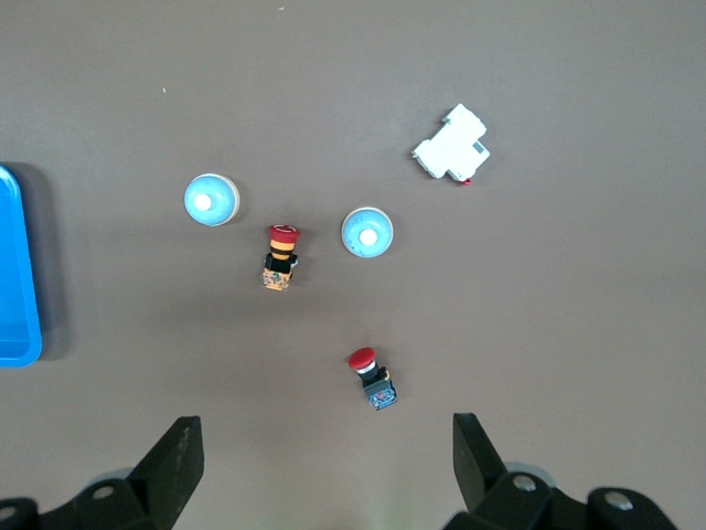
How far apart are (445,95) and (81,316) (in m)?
0.550

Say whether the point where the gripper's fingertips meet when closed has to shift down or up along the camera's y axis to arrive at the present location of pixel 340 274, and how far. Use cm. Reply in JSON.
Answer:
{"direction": "up", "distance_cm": 5.0}

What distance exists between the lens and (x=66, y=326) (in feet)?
1.877

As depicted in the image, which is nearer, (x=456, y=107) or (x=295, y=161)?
(x=456, y=107)

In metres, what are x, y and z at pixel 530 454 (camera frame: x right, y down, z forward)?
(0.253, 0.272, 0.615)

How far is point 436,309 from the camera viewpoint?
565 millimetres

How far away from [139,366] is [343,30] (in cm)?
50.7

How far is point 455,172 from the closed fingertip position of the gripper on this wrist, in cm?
39.0

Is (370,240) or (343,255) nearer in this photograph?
(370,240)

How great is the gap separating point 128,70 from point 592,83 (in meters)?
0.548

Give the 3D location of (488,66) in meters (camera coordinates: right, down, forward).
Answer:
(0.155, -0.234, 0.496)

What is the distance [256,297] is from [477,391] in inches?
12.94

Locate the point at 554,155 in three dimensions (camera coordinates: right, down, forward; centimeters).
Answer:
(24.3, -13.6, 51.8)

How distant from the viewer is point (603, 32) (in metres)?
0.486

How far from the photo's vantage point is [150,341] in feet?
1.891

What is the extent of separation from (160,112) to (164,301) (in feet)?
0.786

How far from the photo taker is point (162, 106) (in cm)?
50.8

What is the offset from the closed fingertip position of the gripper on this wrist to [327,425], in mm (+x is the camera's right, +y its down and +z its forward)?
(-30, 166, 442)

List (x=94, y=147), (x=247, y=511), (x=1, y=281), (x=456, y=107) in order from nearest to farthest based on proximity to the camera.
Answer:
(x=456, y=107)
(x=94, y=147)
(x=1, y=281)
(x=247, y=511)

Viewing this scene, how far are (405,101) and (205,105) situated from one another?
0.238m

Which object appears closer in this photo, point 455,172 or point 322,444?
point 455,172

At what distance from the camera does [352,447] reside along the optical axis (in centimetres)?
61.3

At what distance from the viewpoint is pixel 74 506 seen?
0.100 metres

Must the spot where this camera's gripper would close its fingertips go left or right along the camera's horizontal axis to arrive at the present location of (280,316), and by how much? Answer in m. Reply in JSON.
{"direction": "left", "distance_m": 0.089}

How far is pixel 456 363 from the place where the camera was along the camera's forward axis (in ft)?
1.910

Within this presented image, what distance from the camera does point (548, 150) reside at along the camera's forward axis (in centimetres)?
51.7

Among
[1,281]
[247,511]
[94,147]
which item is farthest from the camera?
[247,511]
